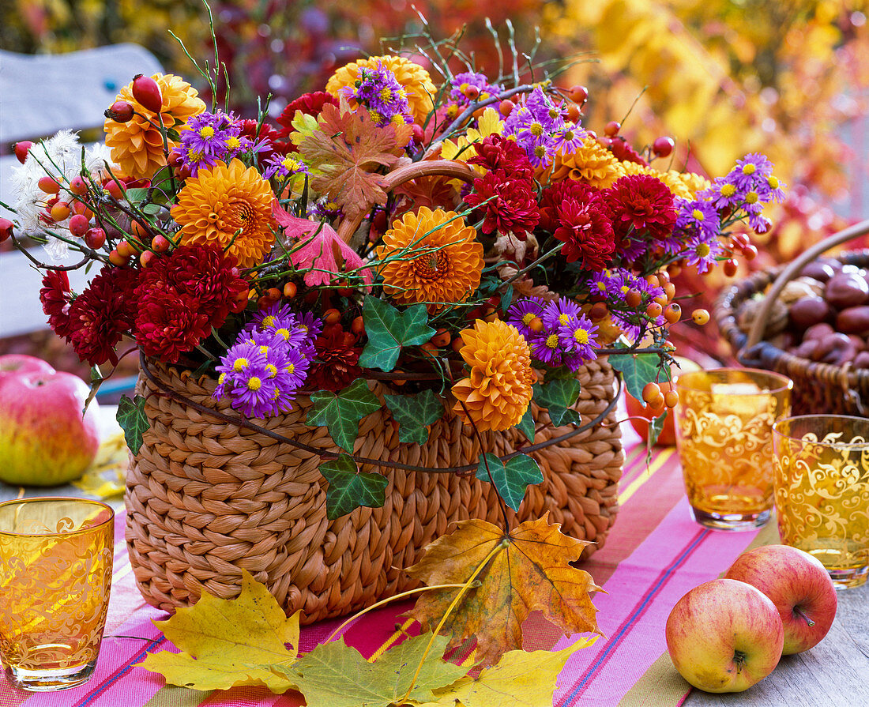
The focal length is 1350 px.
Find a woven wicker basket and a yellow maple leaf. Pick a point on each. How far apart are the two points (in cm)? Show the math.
Woven wicker basket: pixel (283, 496), depth ≈ 81.7 cm
Yellow maple leaf: pixel (505, 584), depth ≈ 81.9 cm
Gap across the image ≈ 14.5 cm
Depth gap = 81.9 - 81.7 = 0.2 cm
Total distance = √(gap across the image² + depth gap²) = √(14.5² + 0.2²) = 14.5 cm
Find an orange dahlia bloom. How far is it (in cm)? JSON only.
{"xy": [494, 376], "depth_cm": 77.8}
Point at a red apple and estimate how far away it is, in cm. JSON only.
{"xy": [724, 636], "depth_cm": 77.2}
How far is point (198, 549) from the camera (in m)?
0.813
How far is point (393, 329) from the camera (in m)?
0.795
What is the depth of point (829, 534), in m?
0.907
